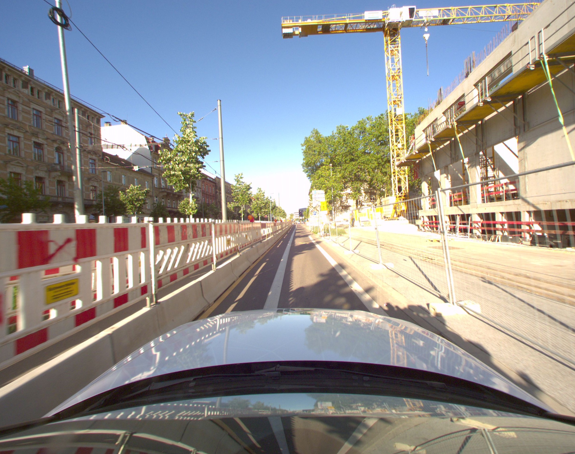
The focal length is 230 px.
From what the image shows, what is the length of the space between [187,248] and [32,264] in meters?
2.31

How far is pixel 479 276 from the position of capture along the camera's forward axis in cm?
552

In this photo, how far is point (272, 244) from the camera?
15.7m

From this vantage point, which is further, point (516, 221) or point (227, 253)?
point (516, 221)

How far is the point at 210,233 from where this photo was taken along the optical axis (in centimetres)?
502

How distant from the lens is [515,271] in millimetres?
5287

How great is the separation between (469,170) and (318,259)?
12.9m

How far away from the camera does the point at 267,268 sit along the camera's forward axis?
7.81 m

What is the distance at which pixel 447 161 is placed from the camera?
759 inches

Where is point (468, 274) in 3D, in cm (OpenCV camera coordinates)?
(459, 119, 576)

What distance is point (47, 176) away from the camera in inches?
1095

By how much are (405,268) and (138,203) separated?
73.3ft

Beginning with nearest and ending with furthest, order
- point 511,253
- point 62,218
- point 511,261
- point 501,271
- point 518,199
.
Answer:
point 501,271
point 511,261
point 511,253
point 518,199
point 62,218

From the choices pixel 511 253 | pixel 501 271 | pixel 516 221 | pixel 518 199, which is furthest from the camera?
pixel 516 221

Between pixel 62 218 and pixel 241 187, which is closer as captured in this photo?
pixel 241 187

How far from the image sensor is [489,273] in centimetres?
546

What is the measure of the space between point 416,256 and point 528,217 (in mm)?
9071

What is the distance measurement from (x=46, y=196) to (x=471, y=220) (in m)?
42.3

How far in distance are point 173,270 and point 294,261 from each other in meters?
6.12

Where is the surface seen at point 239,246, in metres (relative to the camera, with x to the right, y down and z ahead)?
(-1.54, 0.63, 7.50)

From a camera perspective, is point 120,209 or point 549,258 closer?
point 549,258

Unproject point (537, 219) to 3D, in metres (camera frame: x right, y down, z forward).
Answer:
(13.39, -0.38, 12.00)

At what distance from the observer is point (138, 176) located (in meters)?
43.4
